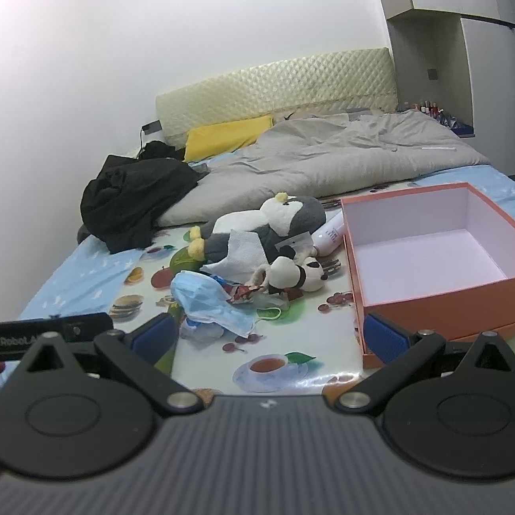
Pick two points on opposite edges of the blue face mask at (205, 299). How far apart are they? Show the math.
Actual size ≈ 16.3 cm
Endpoints: (171, 288), (254, 316)
Apparent size = √((254 − 171)² + (316 − 288)²) = 88 px
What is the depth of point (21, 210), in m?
1.146
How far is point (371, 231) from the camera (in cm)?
62.6
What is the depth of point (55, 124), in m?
1.405
